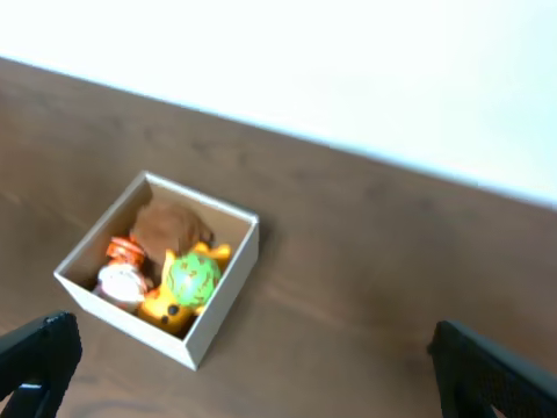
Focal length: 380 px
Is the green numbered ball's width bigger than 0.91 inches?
Yes

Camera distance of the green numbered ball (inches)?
17

